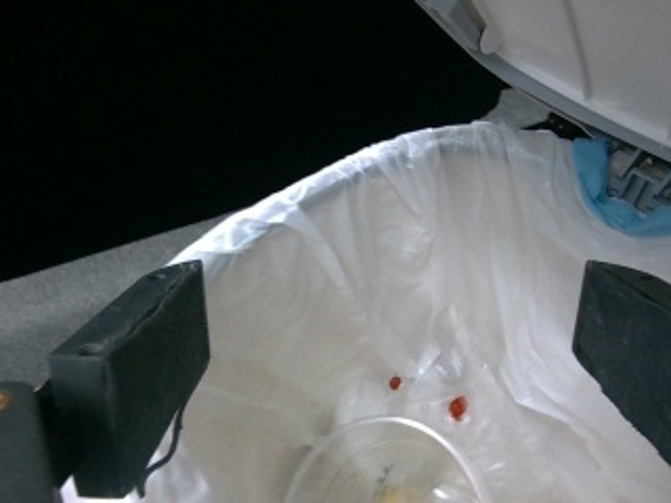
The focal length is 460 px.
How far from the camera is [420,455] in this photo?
284 mm

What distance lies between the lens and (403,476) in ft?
0.920

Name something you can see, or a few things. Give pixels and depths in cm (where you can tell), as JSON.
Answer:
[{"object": "clear round plastic lid", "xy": [382, 462]}, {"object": "bag liner", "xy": [368, 292], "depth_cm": 25.5}]

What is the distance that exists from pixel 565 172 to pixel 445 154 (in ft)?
0.168

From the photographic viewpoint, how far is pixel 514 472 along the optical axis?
10.50 inches

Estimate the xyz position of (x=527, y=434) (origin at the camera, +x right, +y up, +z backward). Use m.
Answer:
(0.113, -0.108, -0.262)

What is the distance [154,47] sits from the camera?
2.201 feet

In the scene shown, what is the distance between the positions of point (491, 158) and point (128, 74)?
0.675m

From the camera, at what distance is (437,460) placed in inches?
11.05

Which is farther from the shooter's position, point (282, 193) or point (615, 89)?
point (282, 193)

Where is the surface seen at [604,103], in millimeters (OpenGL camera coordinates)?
(98, 54, -162)

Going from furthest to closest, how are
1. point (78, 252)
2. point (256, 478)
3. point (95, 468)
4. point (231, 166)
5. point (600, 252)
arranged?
point (78, 252), point (231, 166), point (256, 478), point (600, 252), point (95, 468)

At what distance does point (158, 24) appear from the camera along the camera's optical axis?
64.3cm

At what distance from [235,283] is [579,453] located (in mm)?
202

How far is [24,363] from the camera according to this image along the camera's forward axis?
118.1 cm

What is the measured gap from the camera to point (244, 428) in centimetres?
23.5

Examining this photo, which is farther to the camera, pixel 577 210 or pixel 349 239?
pixel 349 239

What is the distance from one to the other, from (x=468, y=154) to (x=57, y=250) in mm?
1144
